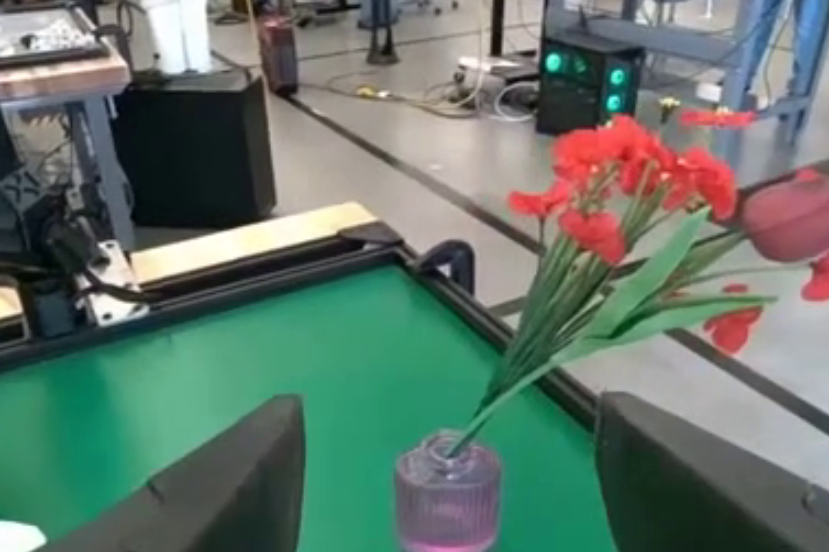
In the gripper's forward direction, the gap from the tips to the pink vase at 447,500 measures 281 mm.
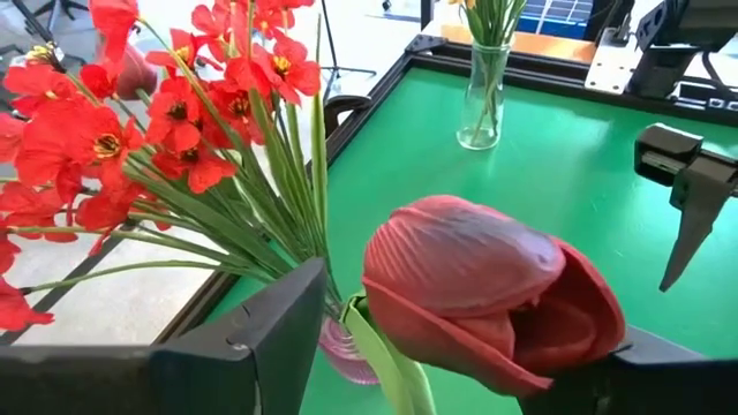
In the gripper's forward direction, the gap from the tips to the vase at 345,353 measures 130 mm.
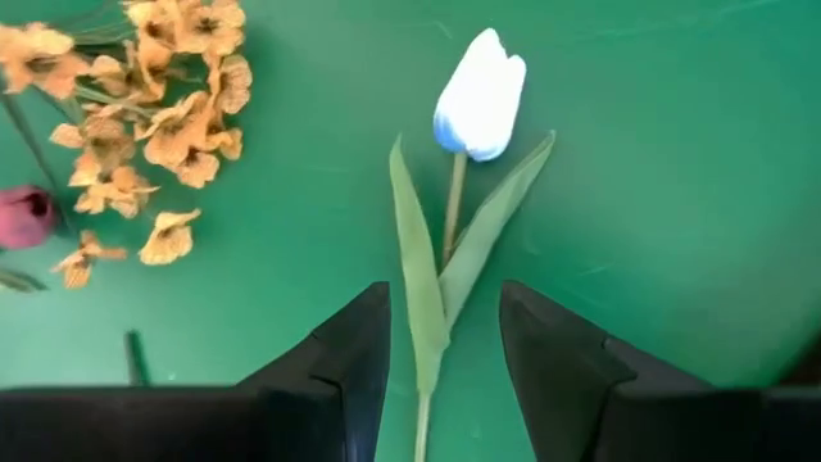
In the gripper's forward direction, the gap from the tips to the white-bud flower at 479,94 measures 71 mm.
